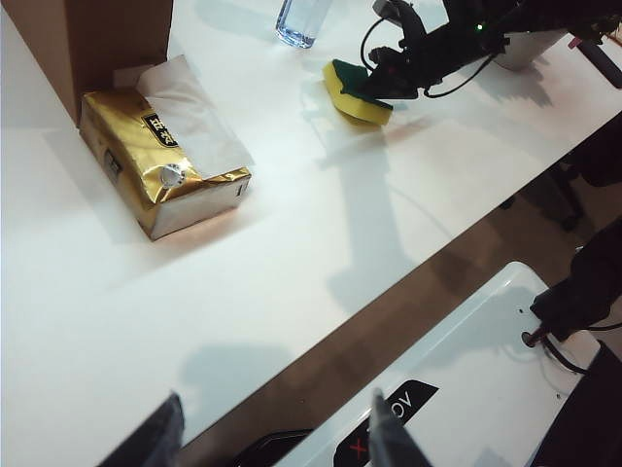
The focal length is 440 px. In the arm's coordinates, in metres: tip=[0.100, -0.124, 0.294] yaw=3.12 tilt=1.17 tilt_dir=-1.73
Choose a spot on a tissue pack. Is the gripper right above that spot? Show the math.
Tissue pack: pixel (160, 160)
Spot straight below the gripper: below the picture
Gap right in the picture ≈ -0.071 m
Gap up in the picture ≈ 0.256 m
Picture right, in the arm's axes = (cos(yaw), sin(yaw)) = (cos(3.12), sin(3.12)) = (-1.000, 0.022)
Picture up, in the arm's axes = (-sin(yaw), cos(yaw)) = (-0.022, -1.000)
Move = gap right × picture right + gap up × picture up = -0.071 × (-1.000, 0.022) + 0.256 × (-0.022, -1.000) = (0.065, -0.258) m
New position = tip + move = (0.100, -0.124) + (0.065, -0.258) = (0.165, -0.382) m
Distance to move = √(0.065² + (-0.258)²) = 0.266 m
Lined up (within 0.02 m)? 0.266 ≥ 0.02, so no
